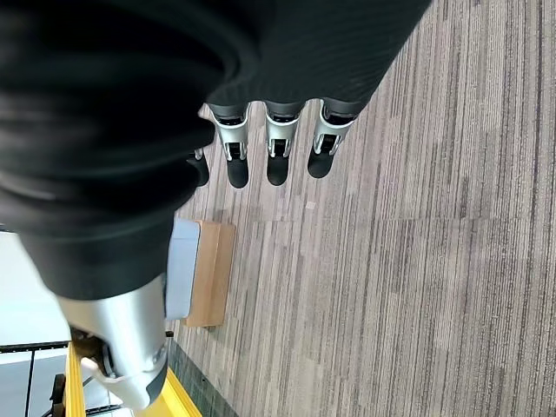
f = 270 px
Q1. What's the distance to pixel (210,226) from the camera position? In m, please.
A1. 1.025m

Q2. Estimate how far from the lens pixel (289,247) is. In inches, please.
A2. 33.3in

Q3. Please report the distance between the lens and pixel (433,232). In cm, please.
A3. 54.7cm

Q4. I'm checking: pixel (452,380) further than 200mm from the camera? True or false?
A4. true

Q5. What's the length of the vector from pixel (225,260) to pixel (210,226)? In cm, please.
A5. 14.5cm

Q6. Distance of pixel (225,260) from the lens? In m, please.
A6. 1.059m

